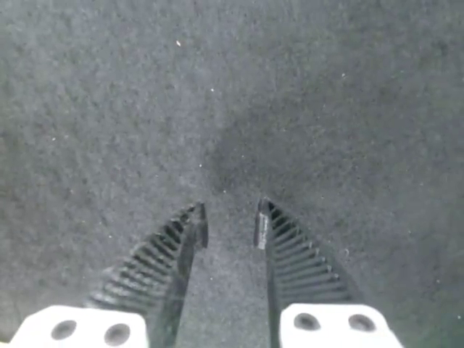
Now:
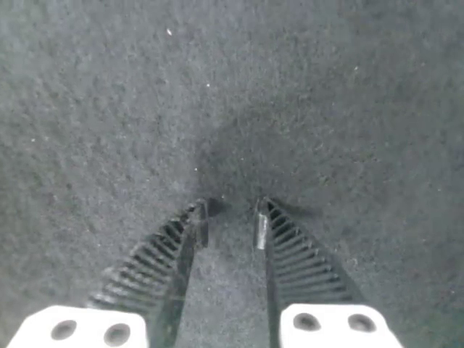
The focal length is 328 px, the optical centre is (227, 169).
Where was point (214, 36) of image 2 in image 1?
[218, 47]
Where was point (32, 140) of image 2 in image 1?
[53, 139]
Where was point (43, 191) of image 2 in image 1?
[61, 185]
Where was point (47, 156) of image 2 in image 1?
[66, 153]
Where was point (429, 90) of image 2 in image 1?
[409, 95]
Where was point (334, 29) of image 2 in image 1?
[323, 41]
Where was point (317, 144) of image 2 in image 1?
[310, 143]
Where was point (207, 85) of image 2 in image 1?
[211, 90]
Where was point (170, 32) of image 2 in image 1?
[179, 44]
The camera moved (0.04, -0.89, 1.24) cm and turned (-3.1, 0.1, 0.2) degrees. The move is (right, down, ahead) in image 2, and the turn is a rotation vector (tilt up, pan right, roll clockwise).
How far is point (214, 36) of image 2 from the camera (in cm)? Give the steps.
Match in image 1: (218, 47)
Lens distortion: small
With the camera's turn undone = (218, 47) rotated by (3.1, -0.1, -0.2) degrees = (217, 26)
Shift in y = 26 - 36 = -10 px
Pixels from centre = 26 - 169 = -143 px
Depth = (focal length × move down - pixels from centre × move ahead) / shift = (328 × (-0.89) - (-143) × 1.24) / (-10) = (-291.92 - (-177.32)) / (-10) = -114.6 / (-10) = 11.5 cm
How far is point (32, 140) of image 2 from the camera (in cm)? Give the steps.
Match in image 1: (53, 139)
Lens distortion: small
With the camera's turn undone = (53, 139) rotated by (3.1, -0.1, -0.2) degrees = (51, 122)
Shift in x = 51 - 32 = 19 px
Pixels from centre = 51 - 227 = -176 px
Depth = (focal length × move right - pixels from centre × move ahead) / shift = (328 × 0.04 - (-176) × 1.24) / 19 = (13.12 - (-218.24)) / 19 = 231.36 / 19 = 12.2 cm
